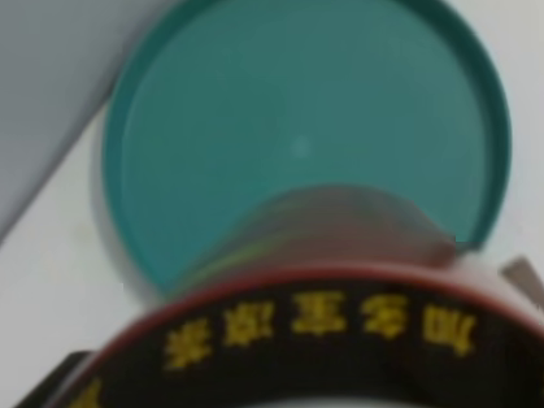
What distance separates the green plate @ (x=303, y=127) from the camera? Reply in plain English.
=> Depth: 0.440 m.
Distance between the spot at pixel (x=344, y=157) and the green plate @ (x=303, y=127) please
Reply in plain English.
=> 0.029 m
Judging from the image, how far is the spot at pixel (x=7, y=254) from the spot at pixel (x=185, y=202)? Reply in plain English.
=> It's about 0.098 m.
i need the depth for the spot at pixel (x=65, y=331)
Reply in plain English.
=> 0.416 m from the camera.
